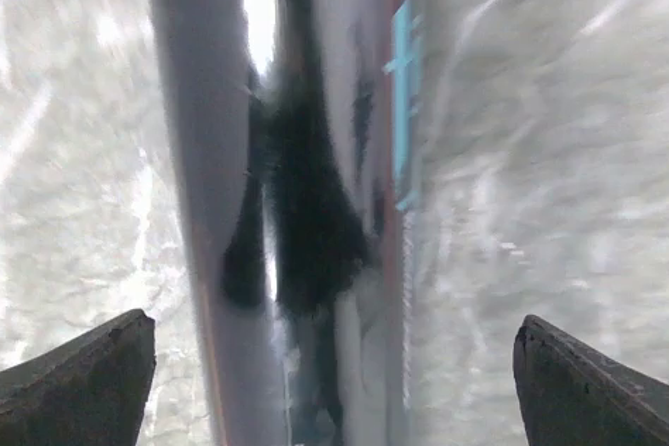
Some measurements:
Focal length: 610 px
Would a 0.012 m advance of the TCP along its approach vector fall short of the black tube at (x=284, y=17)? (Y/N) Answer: Y
